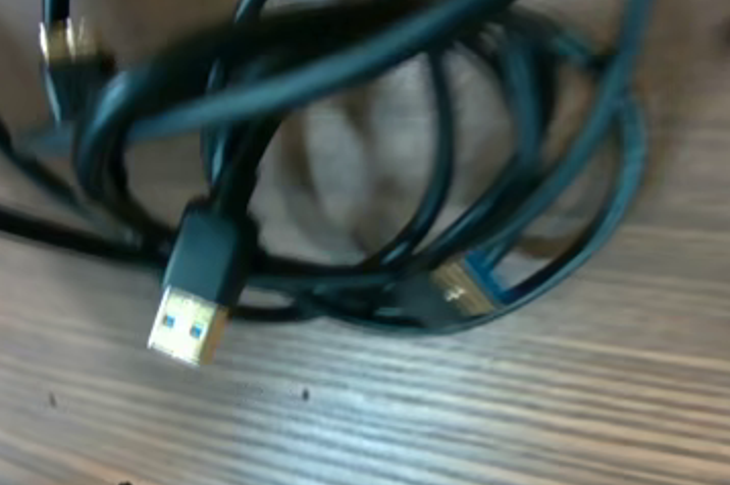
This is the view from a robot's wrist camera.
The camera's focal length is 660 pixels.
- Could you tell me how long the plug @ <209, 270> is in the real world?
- About 3.0 cm, I think.
